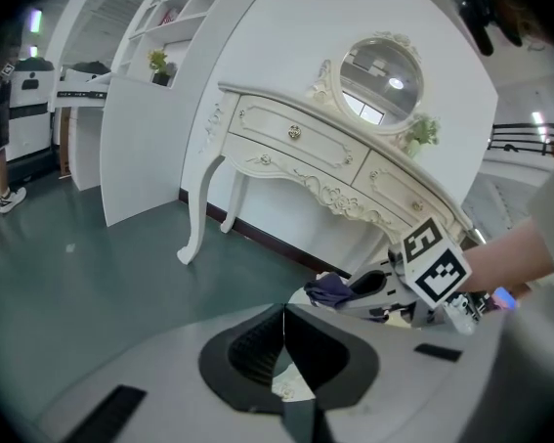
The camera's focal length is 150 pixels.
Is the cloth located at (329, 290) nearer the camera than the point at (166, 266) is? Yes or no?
Yes
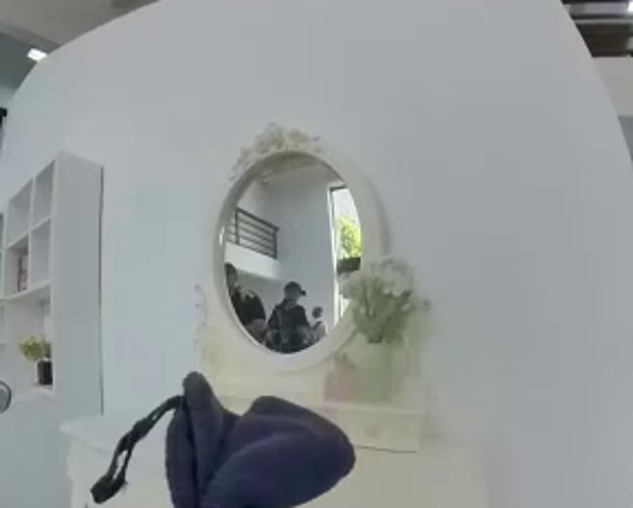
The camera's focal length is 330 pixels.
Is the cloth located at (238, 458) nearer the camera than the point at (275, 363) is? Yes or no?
Yes
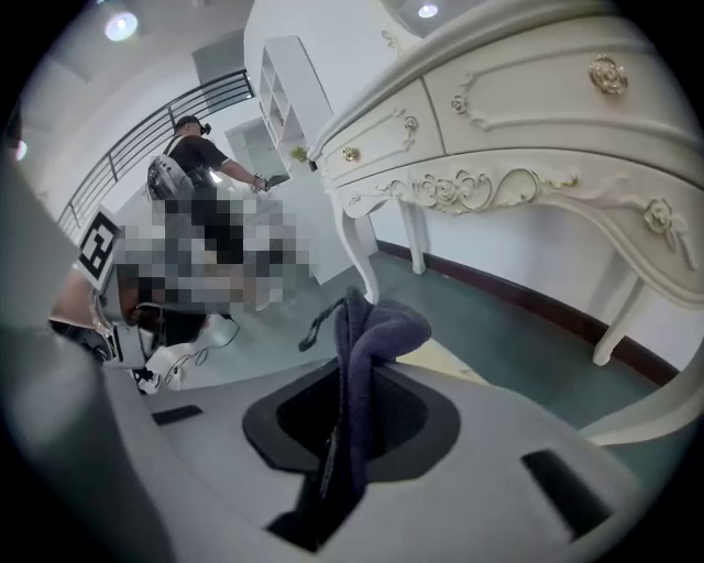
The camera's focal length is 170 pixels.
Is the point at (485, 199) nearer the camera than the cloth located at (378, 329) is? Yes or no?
No
